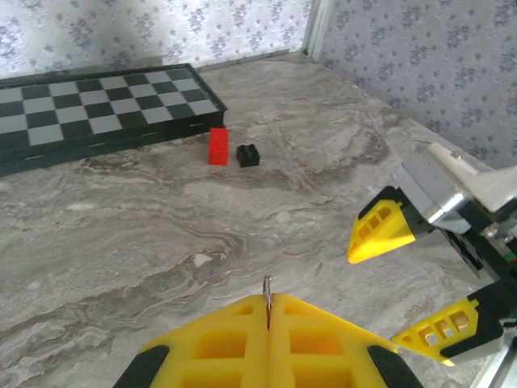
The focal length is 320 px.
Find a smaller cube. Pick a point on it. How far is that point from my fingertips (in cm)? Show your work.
Where the fingertips would meet: pixel (266, 313), depth: about 9.3 cm
Smaller cube: pixel (248, 158), depth: about 50.8 cm
Ahead = object depth - fingertip depth = 50.8 - 9.3 = 41.5 cm
Right of the fingertips: about -2.4 cm
Down from the fingertips: about -9.3 cm
Total distance = sqrt(ahead^2 + right^2 + down^2) = sqrt(41.5^2 + (-2.4)^2 + (-9.3)^2) = 42.6 cm
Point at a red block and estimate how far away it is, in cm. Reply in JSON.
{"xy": [218, 149], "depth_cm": 49.2}
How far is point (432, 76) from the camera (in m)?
0.724
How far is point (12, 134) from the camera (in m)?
0.434
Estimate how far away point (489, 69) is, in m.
0.636
